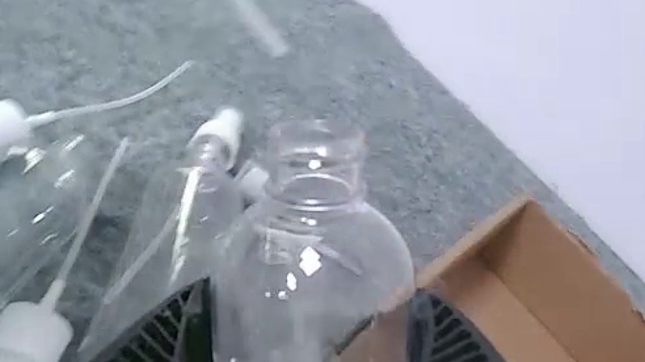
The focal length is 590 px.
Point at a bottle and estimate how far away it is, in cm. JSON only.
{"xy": [313, 287], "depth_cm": 11.8}
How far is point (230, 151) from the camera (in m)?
0.295
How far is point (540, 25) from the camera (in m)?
0.438
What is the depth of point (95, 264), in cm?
23.2
